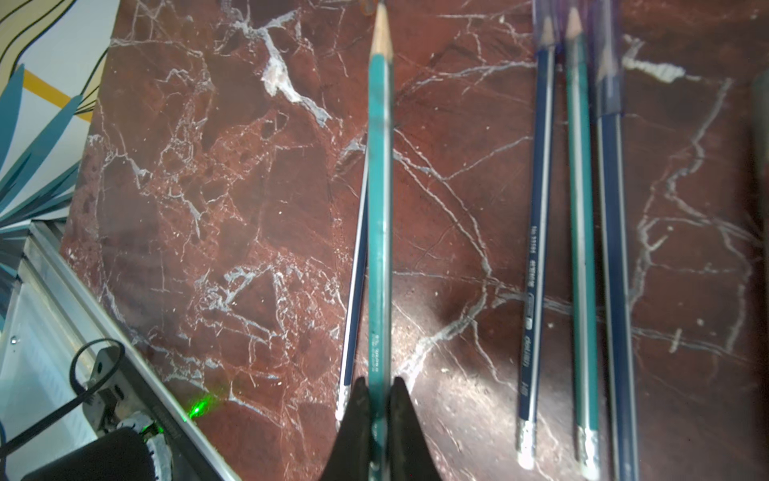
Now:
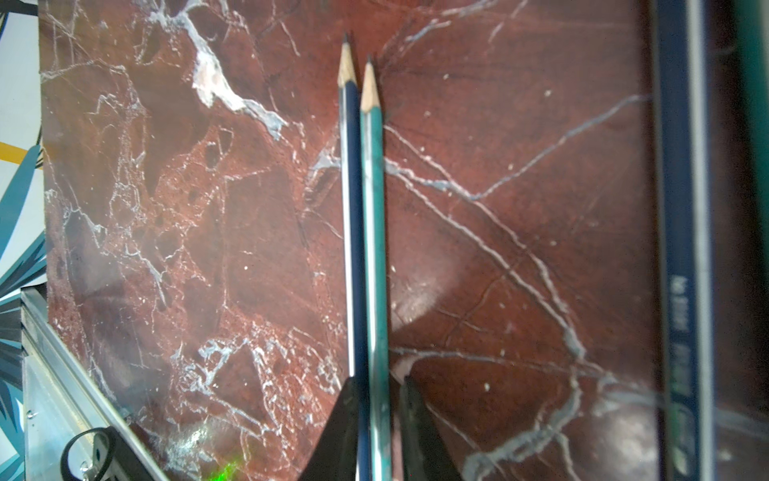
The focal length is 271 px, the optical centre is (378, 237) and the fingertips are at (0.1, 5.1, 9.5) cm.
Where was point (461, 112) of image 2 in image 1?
[442, 129]
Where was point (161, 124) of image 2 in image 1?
[227, 100]
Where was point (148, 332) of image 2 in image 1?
[176, 261]
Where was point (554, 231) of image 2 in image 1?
[483, 202]
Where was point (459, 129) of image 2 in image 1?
[440, 139]
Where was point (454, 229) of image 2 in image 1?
[429, 197]
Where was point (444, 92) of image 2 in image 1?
[434, 117]
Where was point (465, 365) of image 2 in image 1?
[425, 280]
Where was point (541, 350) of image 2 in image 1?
[469, 270]
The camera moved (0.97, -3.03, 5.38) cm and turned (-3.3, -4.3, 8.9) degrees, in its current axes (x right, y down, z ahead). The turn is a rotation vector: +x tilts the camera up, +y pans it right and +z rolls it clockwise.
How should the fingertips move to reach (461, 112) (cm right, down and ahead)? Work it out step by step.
In image 1: (442, 129)
Lens distortion: small, but non-square pixels can throw off triangulation
Estimated depth ~ 8.0 cm
Right of the camera ~ 2.5 cm
Down from the camera ~ -3.5 cm
Offset = (right, down, depth) - fingertips = (2.5, -3.5, 8.0) - (0.1, 5.1, 9.5) = (2.4, -8.6, -1.5) cm
Between the fingers? no
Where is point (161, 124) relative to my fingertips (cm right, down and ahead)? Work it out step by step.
In image 1: (227, 100)
Lens distortion: small
Corrected for the turn = (227, 100) rotated by (3.3, 4.3, -8.9) degrees = (229, 110)
Parallax in x = 229 - 161 = 68 px
Pixels from centre = 229 - 378 = -149 px
Depth = (focal length * move right - pixels from centre * move ahead) / parallax = (271 * 0.97 - (-149) * 5.38) / 68 = (262.87 - (-801.62)) / 68 = 1064.49 / 68 = 15.7 cm
Right of the camera ~ -12.6 cm
Down from the camera ~ -6.1 cm
Offset = (right, down, depth) - fingertips = (-12.6, -6.1, 15.7) - (0.1, 5.1, 9.5) = (-12.7, -11.2, 6.2) cm
Between the fingers? no
